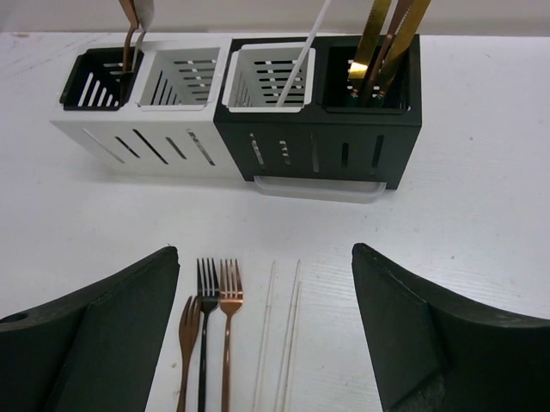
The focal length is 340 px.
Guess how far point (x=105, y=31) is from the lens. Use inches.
23.4in or so.

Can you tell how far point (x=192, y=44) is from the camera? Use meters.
0.359m from the camera.

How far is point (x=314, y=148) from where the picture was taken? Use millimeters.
Roughly 337mm.

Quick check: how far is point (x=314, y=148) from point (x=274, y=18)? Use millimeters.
They're about 295mm apart.

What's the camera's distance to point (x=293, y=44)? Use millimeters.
The depth is 336mm.

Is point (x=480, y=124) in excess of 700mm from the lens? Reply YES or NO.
NO

